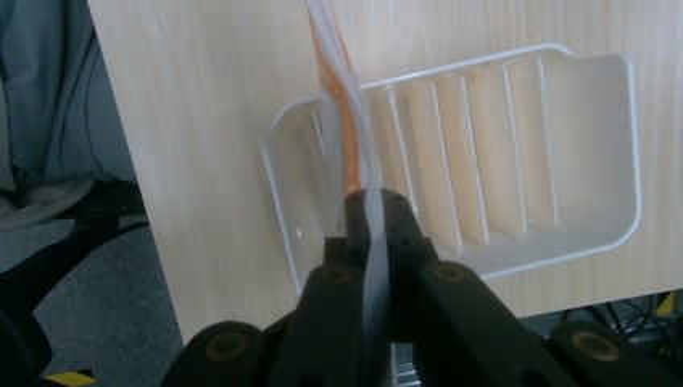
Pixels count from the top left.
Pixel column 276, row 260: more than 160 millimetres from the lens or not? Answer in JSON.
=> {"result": true}
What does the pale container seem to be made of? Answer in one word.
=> Plastic
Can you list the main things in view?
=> Gripper, white and orange packet, ribbed container, table, carpet, cables, part of a person
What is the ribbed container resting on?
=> A light wooden table
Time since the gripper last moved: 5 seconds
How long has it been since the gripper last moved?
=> It has been 5 seconds since the gripper last moved.
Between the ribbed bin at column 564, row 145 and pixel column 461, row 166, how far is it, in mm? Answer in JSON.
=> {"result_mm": 82}
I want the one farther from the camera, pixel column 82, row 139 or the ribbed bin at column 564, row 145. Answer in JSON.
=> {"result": "pixel column 82, row 139"}
